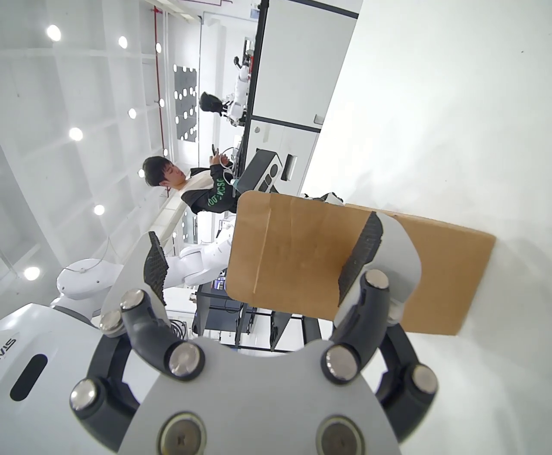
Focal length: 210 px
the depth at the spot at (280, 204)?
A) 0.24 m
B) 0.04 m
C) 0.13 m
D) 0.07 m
C
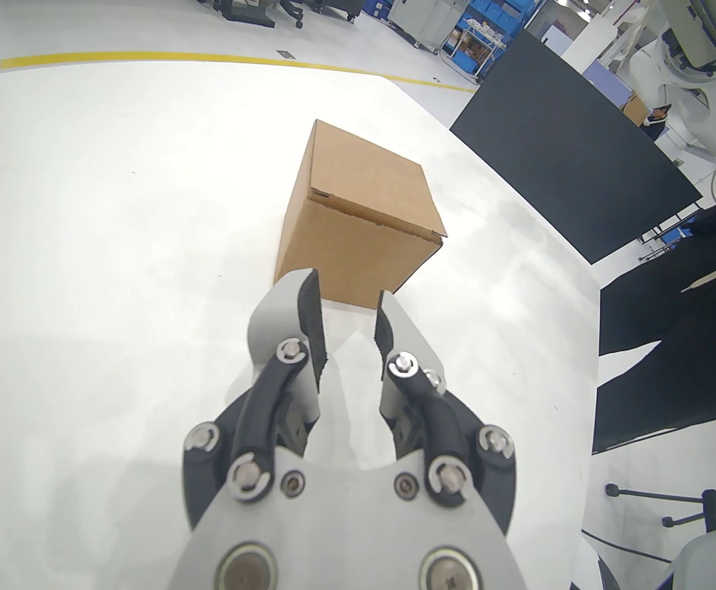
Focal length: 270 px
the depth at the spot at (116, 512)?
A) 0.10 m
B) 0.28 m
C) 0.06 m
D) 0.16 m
A
